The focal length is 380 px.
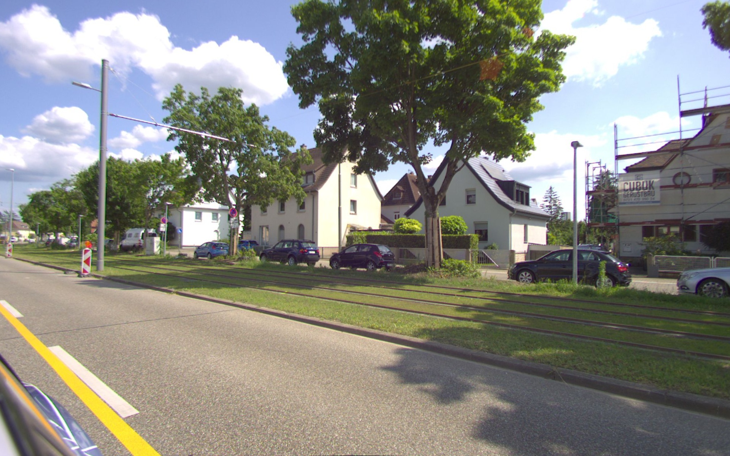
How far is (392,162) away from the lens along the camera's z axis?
73.7 feet

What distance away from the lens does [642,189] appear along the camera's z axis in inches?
869

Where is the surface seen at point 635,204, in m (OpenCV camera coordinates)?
(16.19, -1.27, 22.22)

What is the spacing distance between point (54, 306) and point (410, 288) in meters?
9.49

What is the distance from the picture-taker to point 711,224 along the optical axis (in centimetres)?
2072

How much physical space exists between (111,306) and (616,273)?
14406 mm

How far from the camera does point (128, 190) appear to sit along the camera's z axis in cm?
3806

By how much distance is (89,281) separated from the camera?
15.0 meters

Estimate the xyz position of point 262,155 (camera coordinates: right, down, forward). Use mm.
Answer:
(-6760, -4856, 26492)

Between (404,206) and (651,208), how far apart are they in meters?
30.6

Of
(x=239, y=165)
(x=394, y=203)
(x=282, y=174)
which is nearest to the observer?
(x=282, y=174)

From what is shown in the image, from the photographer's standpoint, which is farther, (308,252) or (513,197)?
(513,197)

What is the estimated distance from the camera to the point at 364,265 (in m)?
19.6

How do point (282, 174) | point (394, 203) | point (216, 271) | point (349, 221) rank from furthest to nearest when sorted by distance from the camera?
point (394, 203) → point (349, 221) → point (282, 174) → point (216, 271)

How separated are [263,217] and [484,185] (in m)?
26.0

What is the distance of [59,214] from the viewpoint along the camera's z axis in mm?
66353

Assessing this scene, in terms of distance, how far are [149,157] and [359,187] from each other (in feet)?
72.7

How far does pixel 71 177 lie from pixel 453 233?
57.1 metres

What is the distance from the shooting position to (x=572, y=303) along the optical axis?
31.8ft

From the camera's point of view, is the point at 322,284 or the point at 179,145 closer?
the point at 322,284

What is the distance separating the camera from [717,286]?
34.5ft

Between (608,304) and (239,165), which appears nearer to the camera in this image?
(608,304)

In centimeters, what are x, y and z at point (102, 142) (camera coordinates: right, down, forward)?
(-1246, -395, 1836)
